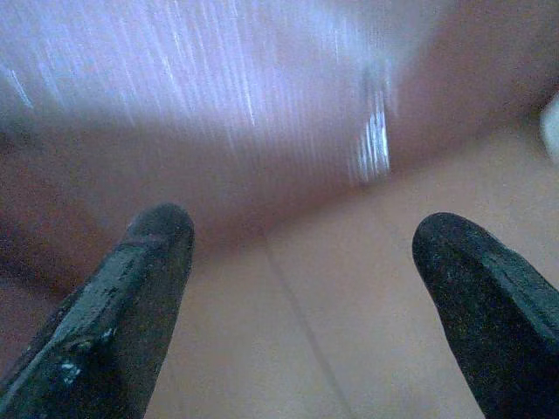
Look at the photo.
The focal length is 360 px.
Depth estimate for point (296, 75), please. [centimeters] About 39.8 cm.
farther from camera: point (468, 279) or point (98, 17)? Point (98, 17).
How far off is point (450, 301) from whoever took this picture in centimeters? About 8.5 cm.
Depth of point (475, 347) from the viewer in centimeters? About 7.5 cm.
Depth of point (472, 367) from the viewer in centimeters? About 7.7 cm.
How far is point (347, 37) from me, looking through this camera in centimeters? About 36.7 cm.
